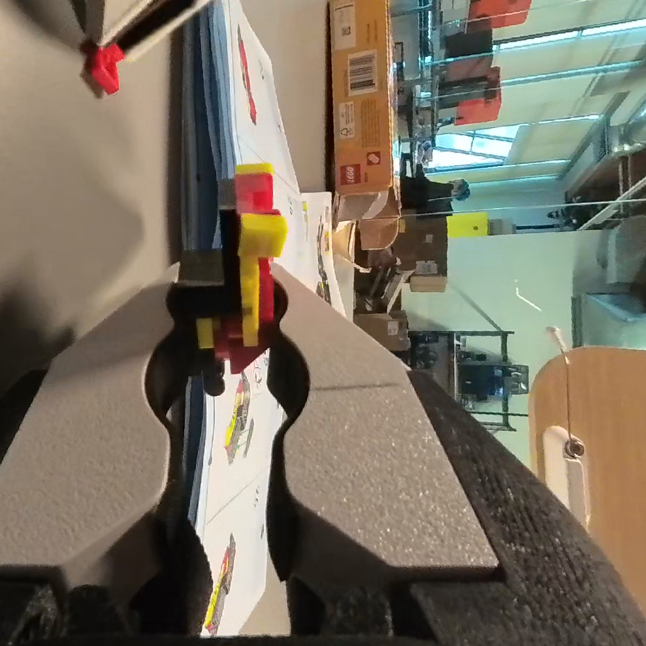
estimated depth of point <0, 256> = 9 cm
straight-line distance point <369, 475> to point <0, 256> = 8 cm
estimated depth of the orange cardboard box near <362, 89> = 42 cm
